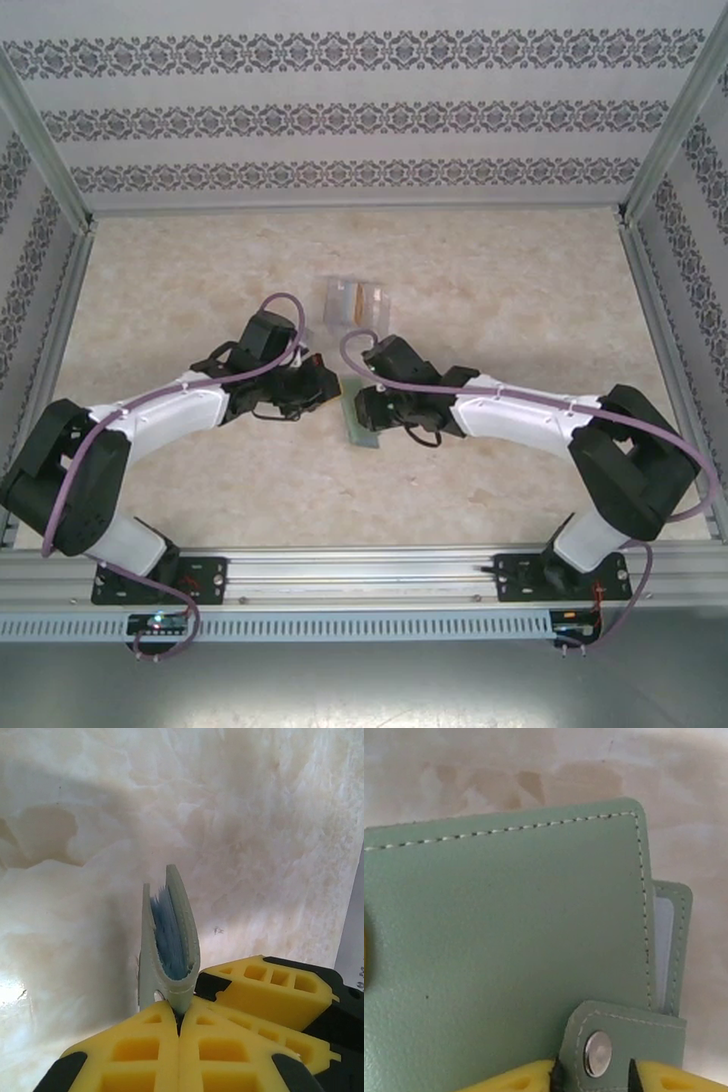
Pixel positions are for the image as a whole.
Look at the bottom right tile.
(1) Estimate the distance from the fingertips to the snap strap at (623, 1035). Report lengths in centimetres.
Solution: 1.2
